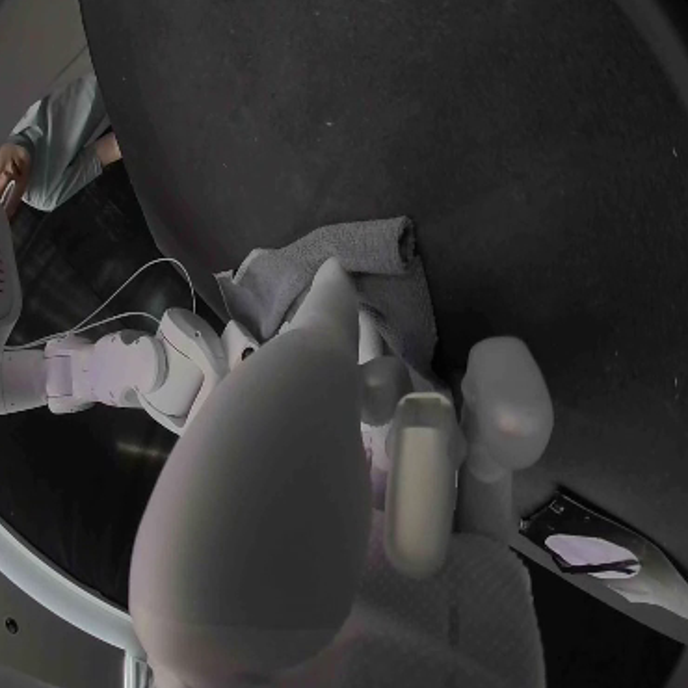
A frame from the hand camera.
<question>Is it the spot at (480, 318) or the spot at (272, 276) that's farther from the camera?</question>
<answer>The spot at (272, 276).</answer>
<question>Guess how far the spot at (138, 285) is from the lens.</question>
<answer>Around 84.1cm.</answer>
<question>Does the spot at (112, 566) fall at a range of less than 60cm from the camera?</question>
<answer>No.</answer>
<question>Please tell me the depth of the spot at (205, 259) as seen from the camera.</question>
<answer>Around 29.7cm.</answer>
